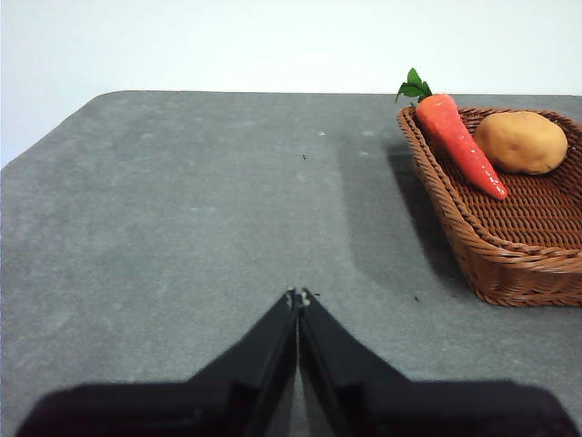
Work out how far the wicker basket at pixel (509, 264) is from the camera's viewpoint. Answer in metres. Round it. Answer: 0.24 m
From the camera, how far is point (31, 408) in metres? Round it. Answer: 0.22 m
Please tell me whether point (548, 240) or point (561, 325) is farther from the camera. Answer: point (548, 240)
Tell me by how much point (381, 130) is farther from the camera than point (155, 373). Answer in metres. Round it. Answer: 0.34 m
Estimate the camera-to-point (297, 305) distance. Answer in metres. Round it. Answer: 0.12 m
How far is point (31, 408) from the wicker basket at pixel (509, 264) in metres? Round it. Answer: 0.28 m
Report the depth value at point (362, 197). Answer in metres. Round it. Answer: 0.42 m
